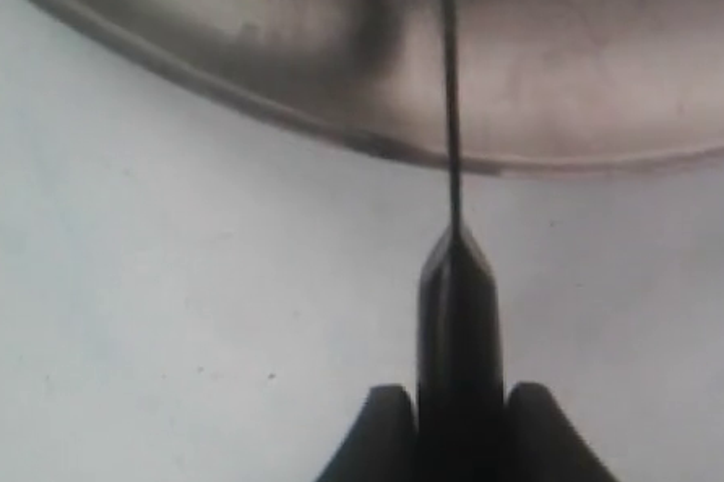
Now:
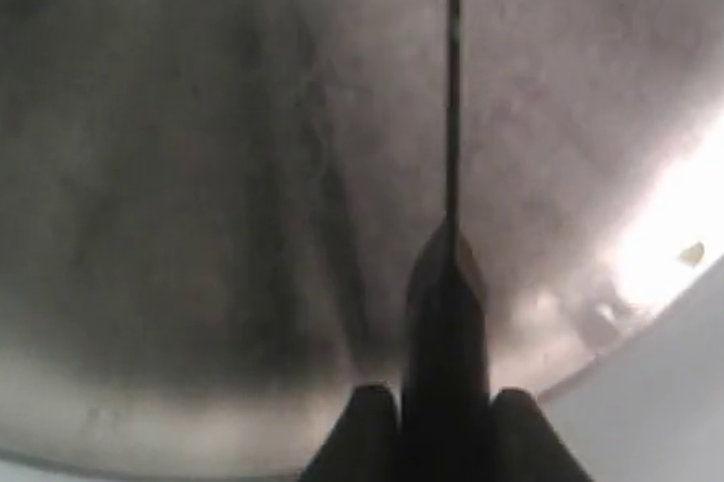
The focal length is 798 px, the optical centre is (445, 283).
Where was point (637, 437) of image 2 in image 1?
out of view
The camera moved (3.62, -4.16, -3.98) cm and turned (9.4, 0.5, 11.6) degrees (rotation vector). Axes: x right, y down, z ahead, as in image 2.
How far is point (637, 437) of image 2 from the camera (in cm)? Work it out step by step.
Same point in image 1: out of view, so can't triangulate
Estimated depth ≈ 21.0 cm
